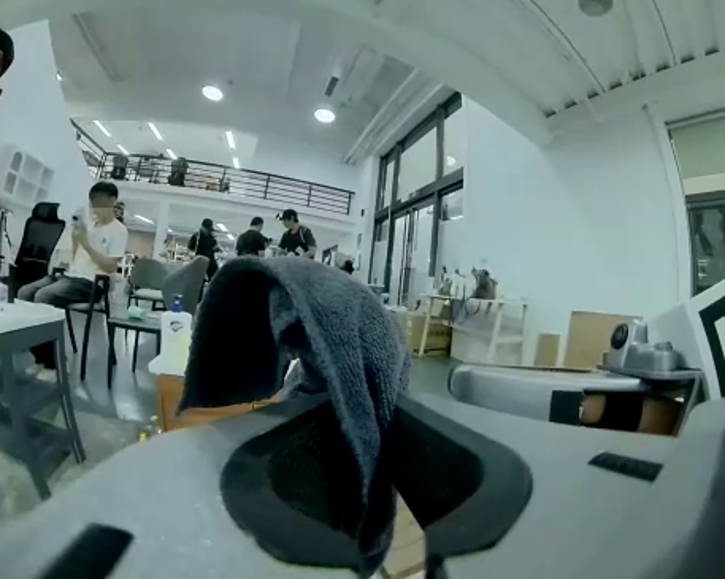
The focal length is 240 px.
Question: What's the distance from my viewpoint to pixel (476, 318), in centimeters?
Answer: Approximately 208.4 cm.

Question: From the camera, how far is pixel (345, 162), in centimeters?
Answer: The camera is 646.5 cm from pixel (345, 162).

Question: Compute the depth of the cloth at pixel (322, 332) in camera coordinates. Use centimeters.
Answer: 8.0 cm.

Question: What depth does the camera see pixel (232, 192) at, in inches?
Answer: Its depth is about 214.9 in.

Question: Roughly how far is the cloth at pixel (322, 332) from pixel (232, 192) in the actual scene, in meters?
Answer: Roughly 6.793 m.

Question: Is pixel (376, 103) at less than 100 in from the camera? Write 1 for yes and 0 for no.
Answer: 0

